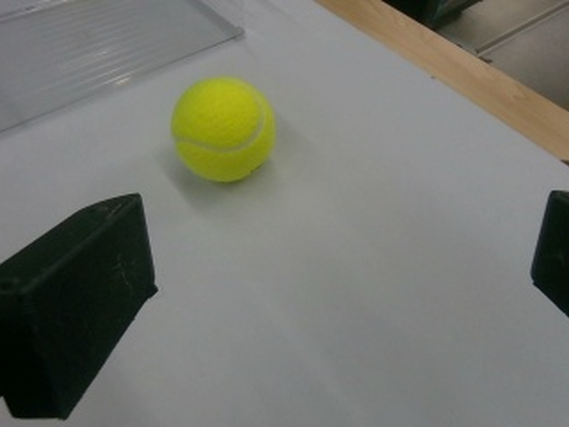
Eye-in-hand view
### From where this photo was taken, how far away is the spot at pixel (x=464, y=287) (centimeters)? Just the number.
23.4

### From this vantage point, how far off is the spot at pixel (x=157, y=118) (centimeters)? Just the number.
31.4

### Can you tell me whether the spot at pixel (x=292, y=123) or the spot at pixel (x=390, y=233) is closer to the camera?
spot at pixel (x=390, y=233)

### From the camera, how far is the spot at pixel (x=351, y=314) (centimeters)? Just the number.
22.4

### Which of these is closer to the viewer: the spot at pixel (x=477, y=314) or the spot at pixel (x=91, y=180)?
spot at pixel (x=477, y=314)

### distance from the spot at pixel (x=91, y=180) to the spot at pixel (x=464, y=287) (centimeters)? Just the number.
25.8

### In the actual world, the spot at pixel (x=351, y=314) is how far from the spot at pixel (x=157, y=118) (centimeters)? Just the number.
21.3

